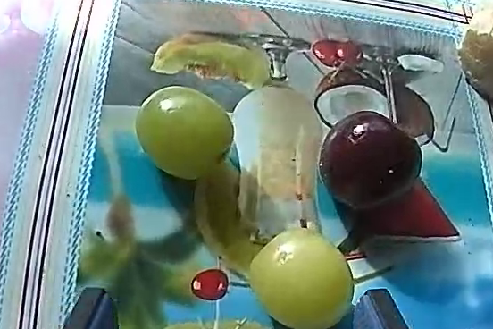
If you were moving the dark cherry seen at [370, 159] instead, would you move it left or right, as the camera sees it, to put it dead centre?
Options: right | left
left

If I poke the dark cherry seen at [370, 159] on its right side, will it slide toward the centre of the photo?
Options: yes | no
yes

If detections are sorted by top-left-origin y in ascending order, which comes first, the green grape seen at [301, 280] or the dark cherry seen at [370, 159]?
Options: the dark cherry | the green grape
the dark cherry

